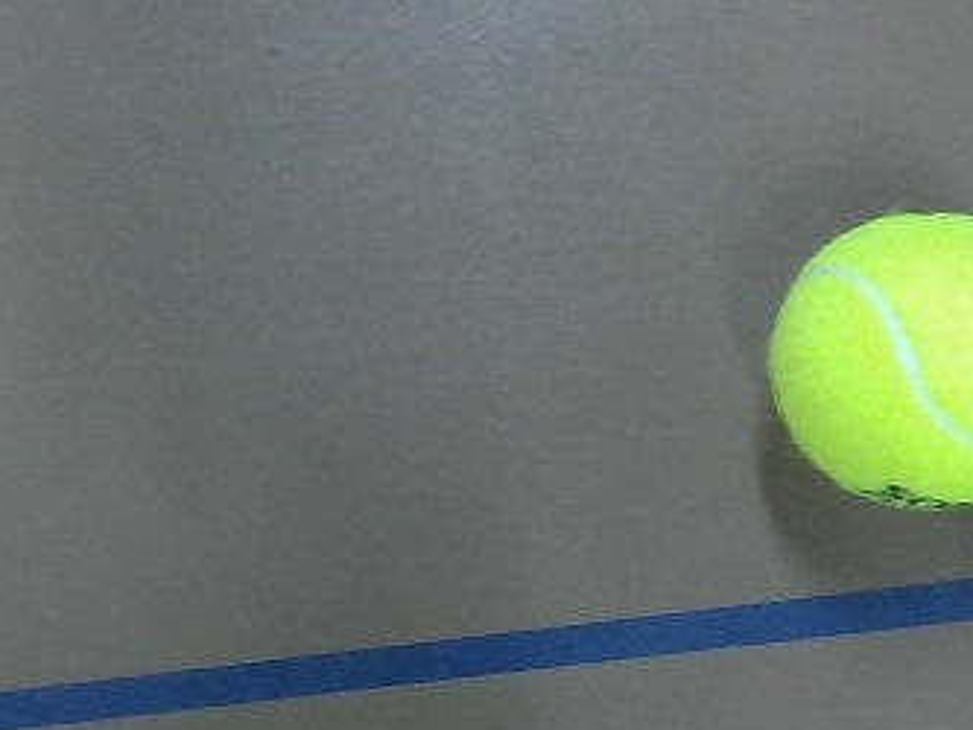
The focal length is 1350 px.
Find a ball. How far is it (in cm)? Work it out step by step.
Location: (930, 363)
Edge pixels: (933, 214), (933, 509)
Size in pixels = 509 - 214 = 295 px
Real size: about 6.5 cm
Depth = focal length * real size / size in pixels = 1350 * 6.5 / 295 = 29.7 cm
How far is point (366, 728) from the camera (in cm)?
34.0
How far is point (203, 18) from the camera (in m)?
0.37
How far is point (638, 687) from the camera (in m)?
0.34
